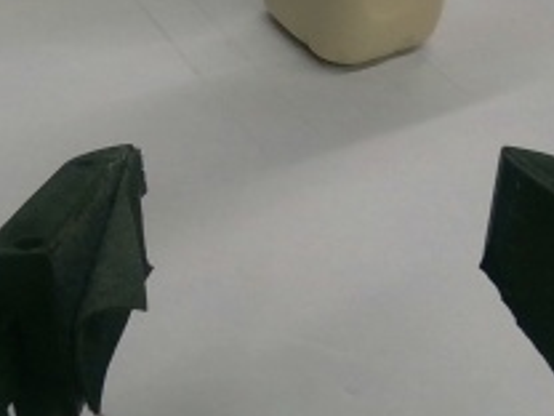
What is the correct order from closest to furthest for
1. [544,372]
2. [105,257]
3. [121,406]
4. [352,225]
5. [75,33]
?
[105,257] < [121,406] < [544,372] < [352,225] < [75,33]

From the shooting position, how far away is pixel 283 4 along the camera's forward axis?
12.16 inches

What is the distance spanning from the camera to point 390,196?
252 millimetres

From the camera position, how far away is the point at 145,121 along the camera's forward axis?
26.8 centimetres

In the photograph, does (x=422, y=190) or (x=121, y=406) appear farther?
(x=422, y=190)

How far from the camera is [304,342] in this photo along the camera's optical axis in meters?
0.20

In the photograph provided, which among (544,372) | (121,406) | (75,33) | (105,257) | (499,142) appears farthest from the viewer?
(75,33)

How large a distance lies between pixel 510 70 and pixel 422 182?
118 mm

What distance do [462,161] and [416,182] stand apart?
0.098 ft

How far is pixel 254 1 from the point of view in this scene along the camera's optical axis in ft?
1.15

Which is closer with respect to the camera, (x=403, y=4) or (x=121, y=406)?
(x=121, y=406)

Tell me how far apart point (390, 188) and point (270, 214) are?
5.7 cm

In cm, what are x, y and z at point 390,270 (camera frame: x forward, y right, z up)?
(22.4, 4.4, -2.4)

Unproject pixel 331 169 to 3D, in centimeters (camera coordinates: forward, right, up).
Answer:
(26.0, 2.5, 1.7)

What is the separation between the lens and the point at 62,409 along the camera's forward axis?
3.19 inches

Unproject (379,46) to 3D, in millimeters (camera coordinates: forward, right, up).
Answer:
(302, 53, 84)

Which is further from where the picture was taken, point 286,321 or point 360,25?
point 360,25

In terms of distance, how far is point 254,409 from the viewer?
0.596 ft

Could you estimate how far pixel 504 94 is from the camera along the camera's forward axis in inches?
12.28

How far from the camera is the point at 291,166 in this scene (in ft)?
0.85

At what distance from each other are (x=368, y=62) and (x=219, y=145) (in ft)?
0.35

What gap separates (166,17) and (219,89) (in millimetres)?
71

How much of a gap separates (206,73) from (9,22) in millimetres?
111
